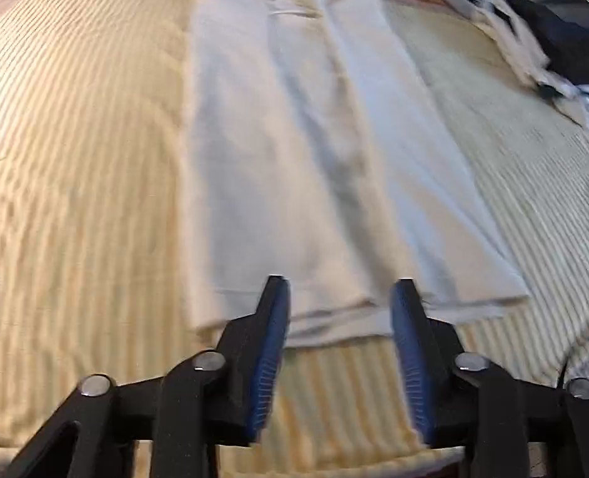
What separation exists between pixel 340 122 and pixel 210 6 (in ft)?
0.683

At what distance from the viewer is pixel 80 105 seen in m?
0.248

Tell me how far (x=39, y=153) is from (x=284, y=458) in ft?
0.771

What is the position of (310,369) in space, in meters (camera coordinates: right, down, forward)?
(0.007, 0.064, 0.180)

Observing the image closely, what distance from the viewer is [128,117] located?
0.249 meters

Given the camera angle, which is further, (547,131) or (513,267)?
(547,131)

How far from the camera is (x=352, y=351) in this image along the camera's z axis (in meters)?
0.190

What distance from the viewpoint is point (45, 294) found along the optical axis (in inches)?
6.69

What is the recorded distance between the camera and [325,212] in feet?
0.751

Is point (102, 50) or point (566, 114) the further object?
point (566, 114)

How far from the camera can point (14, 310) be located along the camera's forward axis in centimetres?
16.0

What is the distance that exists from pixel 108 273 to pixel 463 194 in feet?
0.778

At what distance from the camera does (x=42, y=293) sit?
0.556ft

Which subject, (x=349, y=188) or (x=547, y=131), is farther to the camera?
(x=547, y=131)

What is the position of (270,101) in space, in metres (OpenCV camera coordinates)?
(-0.020, -0.102, 0.276)

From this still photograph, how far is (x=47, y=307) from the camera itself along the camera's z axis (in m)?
0.167

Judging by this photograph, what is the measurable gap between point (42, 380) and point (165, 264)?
91 millimetres
